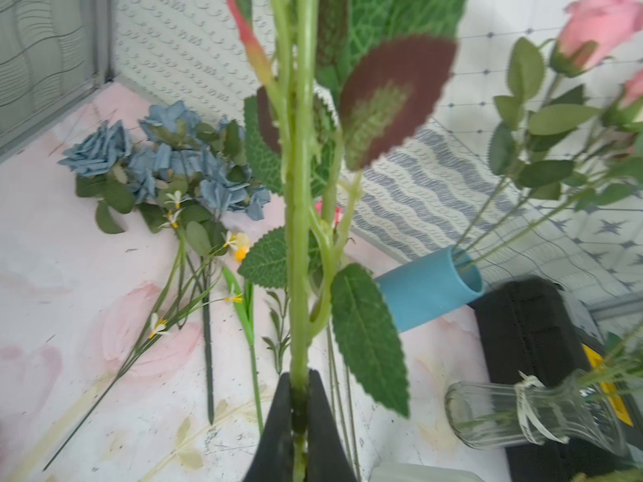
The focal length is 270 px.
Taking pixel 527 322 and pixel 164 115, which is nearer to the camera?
pixel 164 115

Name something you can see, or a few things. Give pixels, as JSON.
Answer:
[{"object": "glass vase", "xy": [524, 413]}]

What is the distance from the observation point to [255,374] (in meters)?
0.367

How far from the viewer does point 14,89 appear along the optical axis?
1.086 ft

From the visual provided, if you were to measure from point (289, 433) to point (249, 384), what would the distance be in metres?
0.332

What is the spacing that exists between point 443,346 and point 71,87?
869 mm

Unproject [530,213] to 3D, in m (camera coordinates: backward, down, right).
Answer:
(-0.574, -0.052, 0.413)

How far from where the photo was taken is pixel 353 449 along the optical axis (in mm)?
404

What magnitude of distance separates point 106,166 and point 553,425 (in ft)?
2.277

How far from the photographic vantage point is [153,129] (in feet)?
1.246

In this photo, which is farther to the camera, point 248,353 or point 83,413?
point 248,353

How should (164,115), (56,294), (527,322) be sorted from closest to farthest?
1. (56,294)
2. (164,115)
3. (527,322)

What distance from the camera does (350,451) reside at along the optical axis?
400 mm

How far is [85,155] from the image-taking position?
0.291 meters

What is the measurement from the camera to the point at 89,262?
308mm

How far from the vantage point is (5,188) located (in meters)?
0.289

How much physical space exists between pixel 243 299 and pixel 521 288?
26.39 inches

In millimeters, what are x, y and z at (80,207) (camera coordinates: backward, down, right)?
(-326, -41, -315)
